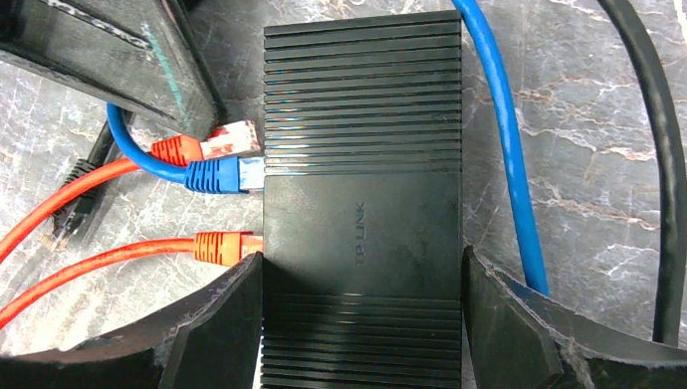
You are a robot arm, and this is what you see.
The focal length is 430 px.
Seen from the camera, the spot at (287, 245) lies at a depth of 142mm.
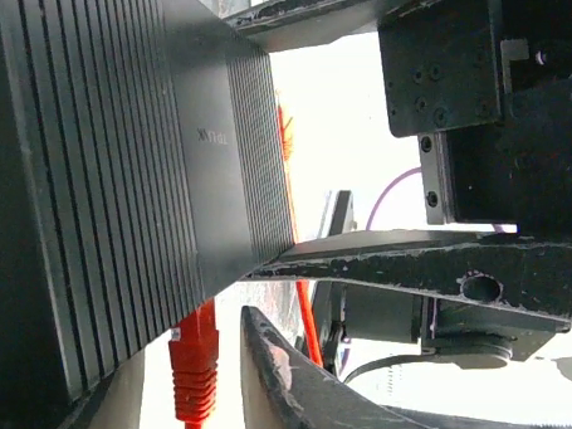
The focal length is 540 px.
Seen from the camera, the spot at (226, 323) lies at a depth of 235mm.
